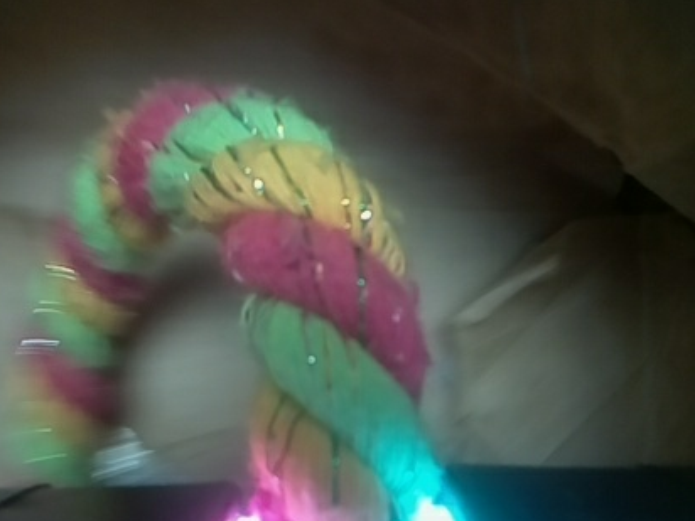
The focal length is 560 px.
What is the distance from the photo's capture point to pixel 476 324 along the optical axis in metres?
0.157

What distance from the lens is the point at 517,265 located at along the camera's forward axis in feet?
0.529

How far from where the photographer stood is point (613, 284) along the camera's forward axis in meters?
0.166

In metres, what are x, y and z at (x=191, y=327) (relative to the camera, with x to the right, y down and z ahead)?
(-0.041, 0.018, 0.146)

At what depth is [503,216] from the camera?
0.533 ft

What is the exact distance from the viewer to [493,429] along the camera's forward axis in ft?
0.503

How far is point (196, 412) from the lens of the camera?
0.143m

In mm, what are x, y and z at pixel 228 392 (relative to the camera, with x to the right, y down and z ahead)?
(-32, 35, 145)

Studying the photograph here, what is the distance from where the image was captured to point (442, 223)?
0.520 feet

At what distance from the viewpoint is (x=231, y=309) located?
148 mm
